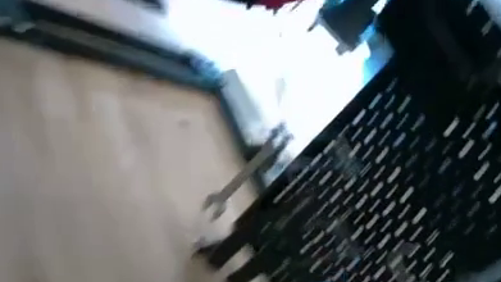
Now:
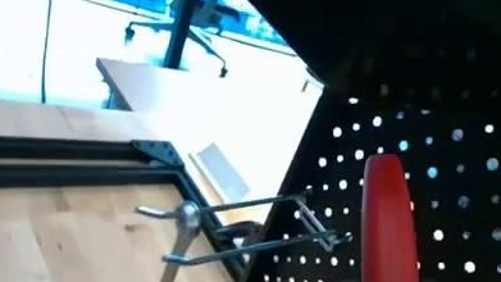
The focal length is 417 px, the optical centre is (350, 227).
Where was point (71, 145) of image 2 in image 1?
[142, 43]
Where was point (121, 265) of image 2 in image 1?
[176, 152]
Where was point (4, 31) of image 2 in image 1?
out of view
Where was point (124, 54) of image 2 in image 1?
out of view
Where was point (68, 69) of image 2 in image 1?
out of view
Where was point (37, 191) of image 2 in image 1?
[117, 75]
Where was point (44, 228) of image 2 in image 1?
[123, 107]
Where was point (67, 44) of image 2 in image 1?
out of view
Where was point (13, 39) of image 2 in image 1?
out of view
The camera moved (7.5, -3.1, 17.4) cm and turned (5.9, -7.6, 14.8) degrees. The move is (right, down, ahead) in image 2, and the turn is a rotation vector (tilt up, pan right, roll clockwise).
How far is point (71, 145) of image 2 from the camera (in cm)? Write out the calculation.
Match in image 1: (142, 43)
Lens distortion: small
With the camera's turn undone = (142, 43) rotated by (-5.9, 7.6, -14.8) degrees = (181, 147)
Parallax in x = 181 − 71 = 110 px
Pixels from centre = 181 − 350 = -169 px
Depth = (focal length × move right − pixels from centre × move ahead) ÷ parallax = (417 × 7.5 − (-169) × 17.4) ÷ 110 = (3127.5 − (-2940.6)) ÷ 110 = 6068.1 ÷ 110 = 55.2 cm
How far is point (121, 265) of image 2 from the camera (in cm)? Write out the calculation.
Match in image 1: (176, 152)
Lens distortion: small
With the camera's turn undone = (176, 152) rotated by (-5.9, 7.6, -14.8) degrees = (231, 235)
Parallax in x = 231 − 121 = 110 px
Pixels from centre = 231 − 350 = -119 px
Depth = (focal length × move right − pixels from centre × move ahead) ÷ parallax = (417 × 7.5 − (-119) × 17.4) ÷ 110 = (3127.5 − (-2070.6)) ÷ 110 = 5198.1 ÷ 110 = 47.3 cm
